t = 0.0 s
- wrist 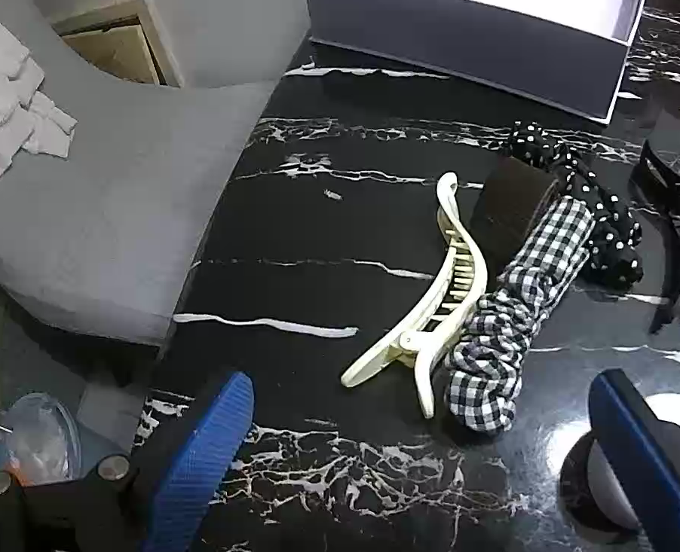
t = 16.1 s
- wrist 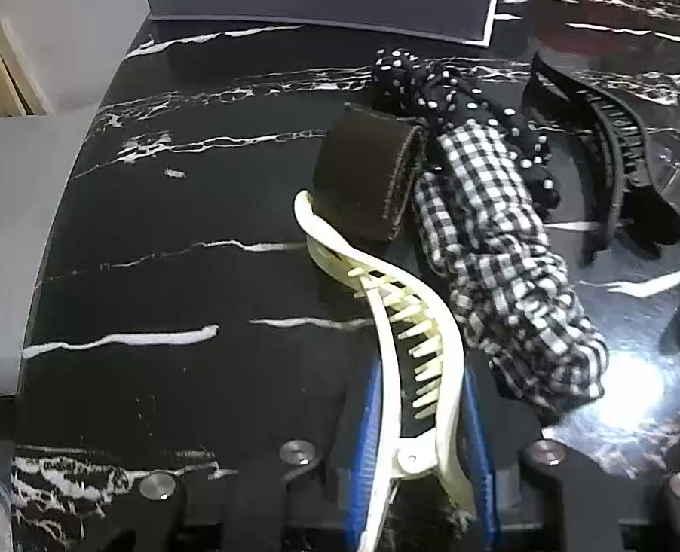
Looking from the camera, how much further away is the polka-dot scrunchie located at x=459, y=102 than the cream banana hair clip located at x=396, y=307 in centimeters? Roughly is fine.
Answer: 3 centimetres
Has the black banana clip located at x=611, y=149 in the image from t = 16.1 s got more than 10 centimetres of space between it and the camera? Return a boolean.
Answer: True
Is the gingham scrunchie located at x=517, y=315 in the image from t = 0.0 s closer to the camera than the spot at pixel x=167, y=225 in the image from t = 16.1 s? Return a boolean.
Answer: True
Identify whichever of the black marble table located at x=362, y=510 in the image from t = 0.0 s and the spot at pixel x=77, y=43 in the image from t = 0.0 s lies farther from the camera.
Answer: The spot at pixel x=77, y=43 in the image from t = 0.0 s
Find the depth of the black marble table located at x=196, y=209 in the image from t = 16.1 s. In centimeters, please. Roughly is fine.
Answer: 18 centimetres
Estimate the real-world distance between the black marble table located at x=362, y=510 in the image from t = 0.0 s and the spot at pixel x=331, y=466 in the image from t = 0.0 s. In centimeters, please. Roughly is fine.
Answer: 2 centimetres
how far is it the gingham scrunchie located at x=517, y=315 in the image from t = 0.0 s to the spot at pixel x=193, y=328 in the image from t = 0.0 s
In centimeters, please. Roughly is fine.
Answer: 15 centimetres
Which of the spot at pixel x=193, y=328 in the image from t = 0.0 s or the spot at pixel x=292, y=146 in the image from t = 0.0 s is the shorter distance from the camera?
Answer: The spot at pixel x=193, y=328 in the image from t = 0.0 s
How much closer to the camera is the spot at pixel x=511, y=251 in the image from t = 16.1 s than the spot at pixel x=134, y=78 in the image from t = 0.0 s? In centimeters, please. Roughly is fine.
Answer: 72 centimetres
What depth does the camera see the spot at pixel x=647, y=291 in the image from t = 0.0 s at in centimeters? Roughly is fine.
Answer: 18 centimetres
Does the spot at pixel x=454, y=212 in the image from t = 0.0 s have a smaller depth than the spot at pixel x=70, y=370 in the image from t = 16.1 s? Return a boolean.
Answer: False
